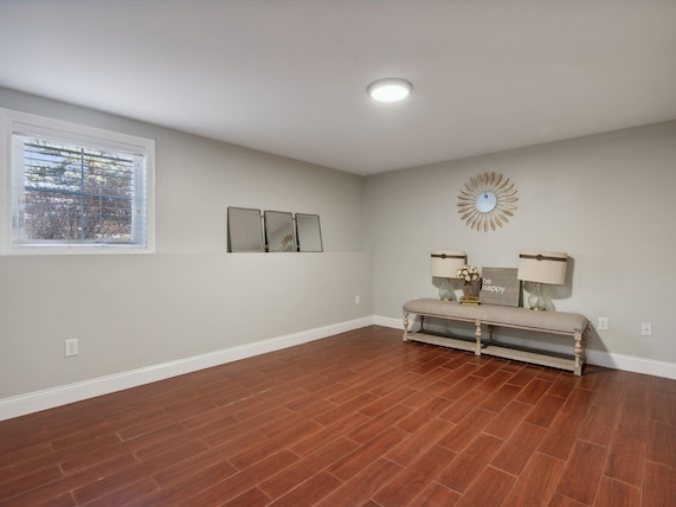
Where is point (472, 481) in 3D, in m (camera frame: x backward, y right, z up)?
(-1.80, 0.68, -1.15)

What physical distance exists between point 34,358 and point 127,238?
1.10 meters

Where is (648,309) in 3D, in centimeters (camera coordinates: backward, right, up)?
(-327, 287, -52)

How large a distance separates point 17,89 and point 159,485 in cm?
280

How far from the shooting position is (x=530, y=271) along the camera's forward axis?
3608 mm

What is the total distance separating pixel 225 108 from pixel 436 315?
9.98ft

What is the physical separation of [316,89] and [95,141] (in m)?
1.90

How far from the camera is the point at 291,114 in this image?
3.03m

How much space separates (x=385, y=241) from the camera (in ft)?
17.4

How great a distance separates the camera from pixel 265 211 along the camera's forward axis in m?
4.19

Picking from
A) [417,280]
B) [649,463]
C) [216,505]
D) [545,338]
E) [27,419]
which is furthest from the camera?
[417,280]

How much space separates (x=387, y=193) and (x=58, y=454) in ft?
14.6

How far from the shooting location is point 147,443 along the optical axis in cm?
216

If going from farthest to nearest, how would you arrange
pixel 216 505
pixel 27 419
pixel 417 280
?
pixel 417 280
pixel 27 419
pixel 216 505

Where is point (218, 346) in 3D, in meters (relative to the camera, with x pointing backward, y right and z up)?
(-3.64, -1.20, -0.94)

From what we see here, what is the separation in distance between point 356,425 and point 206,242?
7.62ft

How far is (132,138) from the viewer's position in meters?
3.15

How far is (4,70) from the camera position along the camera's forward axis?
90.5 inches

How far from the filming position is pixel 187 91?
2.59m

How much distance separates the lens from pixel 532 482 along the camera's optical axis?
179cm

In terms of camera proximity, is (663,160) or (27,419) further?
(663,160)

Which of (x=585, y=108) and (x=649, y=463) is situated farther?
(x=585, y=108)

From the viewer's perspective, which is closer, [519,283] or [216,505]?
[216,505]
